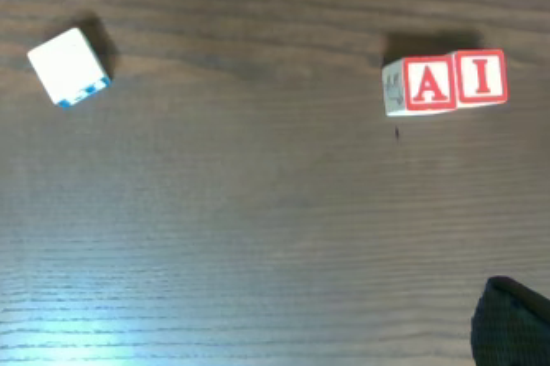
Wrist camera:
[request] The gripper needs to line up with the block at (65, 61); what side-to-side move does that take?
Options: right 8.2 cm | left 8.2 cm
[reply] left 8.2 cm
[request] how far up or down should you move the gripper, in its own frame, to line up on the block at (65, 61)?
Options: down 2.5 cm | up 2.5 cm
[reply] down 2.5 cm
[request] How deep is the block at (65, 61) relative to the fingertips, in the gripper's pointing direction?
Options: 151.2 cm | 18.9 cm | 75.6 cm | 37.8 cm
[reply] 18.9 cm
